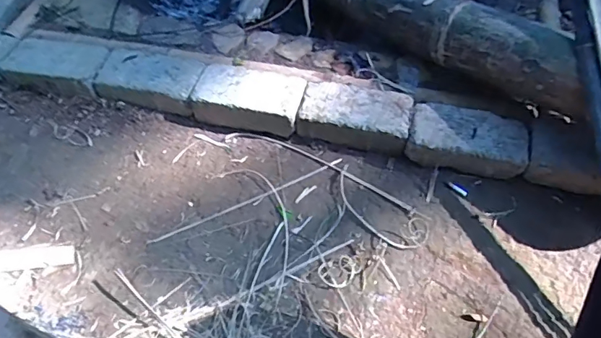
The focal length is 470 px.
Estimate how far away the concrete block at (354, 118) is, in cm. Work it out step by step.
Edge pixels: (300, 108), (410, 125)
Real span ≈ 21.5 cm
Apparent span = √((410 - 300)² + (125 - 108)²) = 111 px
Depth = focal length · real span / apparent span = 470 · 21.5 / 111 = 91.0 cm
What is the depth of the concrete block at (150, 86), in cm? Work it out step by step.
Edge pixels: (98, 71), (192, 90)
Real span ≈ 19.7 cm
Apparent span = √((192 - 98)² + (90 - 71)²) = 96 px
Depth = focal length · real span / apparent span = 470 · 19.7 / 96 = 96.4 cm
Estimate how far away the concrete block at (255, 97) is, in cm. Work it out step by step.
Edge pixels: (194, 89), (299, 108)
Real span ≈ 21.4 cm
Apparent span = √((299 - 194)² + (108 - 89)²) = 107 px
Depth = focal length · real span / apparent span = 470 · 21.4 / 107 = 94.0 cm
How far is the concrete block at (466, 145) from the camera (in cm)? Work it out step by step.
Edge pixels: (409, 131), (528, 152)
Real span ≈ 22.3 cm
Apparent span = √((528 - 409)² + (152 - 131)²) = 121 px
Depth = focal length · real span / apparent span = 470 · 22.3 / 121 = 86.6 cm
